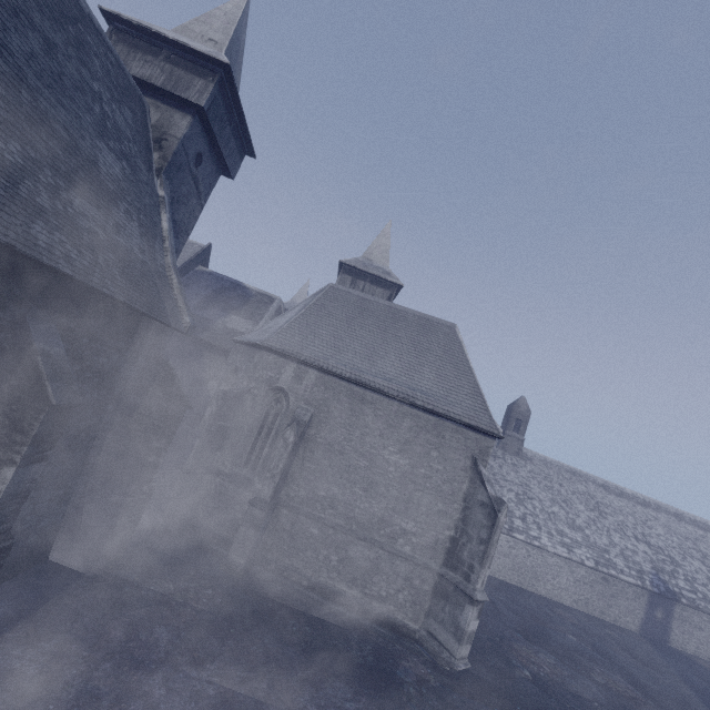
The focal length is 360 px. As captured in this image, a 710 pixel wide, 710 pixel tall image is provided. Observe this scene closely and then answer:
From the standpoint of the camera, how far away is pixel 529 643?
15508mm

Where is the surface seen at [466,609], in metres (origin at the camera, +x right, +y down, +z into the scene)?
(3.56, 8.12, 11.33)

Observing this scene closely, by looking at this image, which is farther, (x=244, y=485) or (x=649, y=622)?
(x=649, y=622)

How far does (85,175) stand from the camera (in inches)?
300

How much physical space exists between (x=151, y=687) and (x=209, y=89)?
15.8 meters

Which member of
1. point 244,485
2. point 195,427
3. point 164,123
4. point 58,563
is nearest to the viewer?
point 58,563

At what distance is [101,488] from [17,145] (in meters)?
8.51

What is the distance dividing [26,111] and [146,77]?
7.05m

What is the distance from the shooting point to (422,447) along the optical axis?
44.0ft

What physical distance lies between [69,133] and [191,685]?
11.7 metres

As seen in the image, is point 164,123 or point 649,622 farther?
point 649,622

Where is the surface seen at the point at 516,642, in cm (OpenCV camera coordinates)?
(688, 1227, 1512)

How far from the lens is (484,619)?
1616 cm

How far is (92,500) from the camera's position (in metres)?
9.95

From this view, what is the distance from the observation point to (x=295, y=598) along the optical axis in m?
12.0

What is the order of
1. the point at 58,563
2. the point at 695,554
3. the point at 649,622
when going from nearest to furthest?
the point at 58,563
the point at 649,622
the point at 695,554

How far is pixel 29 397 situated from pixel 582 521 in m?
32.4

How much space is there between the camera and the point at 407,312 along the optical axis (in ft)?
57.9

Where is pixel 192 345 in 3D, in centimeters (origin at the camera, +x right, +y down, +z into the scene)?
(-896, -52, 1956)

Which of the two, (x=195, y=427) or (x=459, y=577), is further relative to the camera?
(x=195, y=427)

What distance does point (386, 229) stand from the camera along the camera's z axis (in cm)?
2561

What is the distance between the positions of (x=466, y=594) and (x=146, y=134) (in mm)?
17807

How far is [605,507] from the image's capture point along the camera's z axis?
28391 millimetres
